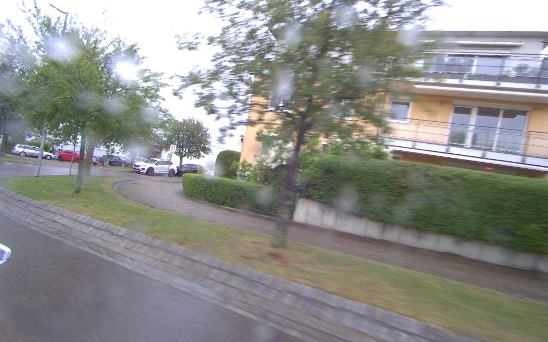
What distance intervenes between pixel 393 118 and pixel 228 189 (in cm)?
774

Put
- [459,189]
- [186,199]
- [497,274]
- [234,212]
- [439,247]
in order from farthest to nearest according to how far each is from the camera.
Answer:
[186,199], [234,212], [439,247], [459,189], [497,274]

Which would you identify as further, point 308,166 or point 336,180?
point 308,166

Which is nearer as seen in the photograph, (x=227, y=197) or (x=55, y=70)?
(x=55, y=70)

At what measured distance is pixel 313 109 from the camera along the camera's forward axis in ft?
14.2

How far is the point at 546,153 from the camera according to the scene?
12.1m

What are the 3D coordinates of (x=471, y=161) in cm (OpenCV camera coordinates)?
(817, -68, 1170)

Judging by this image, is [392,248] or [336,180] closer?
[392,248]

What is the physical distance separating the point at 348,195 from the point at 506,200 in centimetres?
383

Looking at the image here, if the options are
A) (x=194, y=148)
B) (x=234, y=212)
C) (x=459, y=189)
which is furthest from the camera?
(x=194, y=148)

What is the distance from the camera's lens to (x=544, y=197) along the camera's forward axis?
650cm

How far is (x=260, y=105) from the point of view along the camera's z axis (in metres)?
5.24

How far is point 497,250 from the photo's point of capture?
24.4 feet

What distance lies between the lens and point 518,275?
21.8 ft

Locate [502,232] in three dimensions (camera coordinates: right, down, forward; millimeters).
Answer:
(5602, 1282, 6942)

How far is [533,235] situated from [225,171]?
18866mm

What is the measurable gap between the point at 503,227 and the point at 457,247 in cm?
126

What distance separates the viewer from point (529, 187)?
663 cm

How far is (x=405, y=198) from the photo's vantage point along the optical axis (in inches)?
312

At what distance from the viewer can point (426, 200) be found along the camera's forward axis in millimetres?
7618

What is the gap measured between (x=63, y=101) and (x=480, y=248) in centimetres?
1124

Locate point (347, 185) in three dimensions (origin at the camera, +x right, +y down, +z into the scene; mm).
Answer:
(2217, 213, 8673)

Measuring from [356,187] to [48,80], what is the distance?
849cm
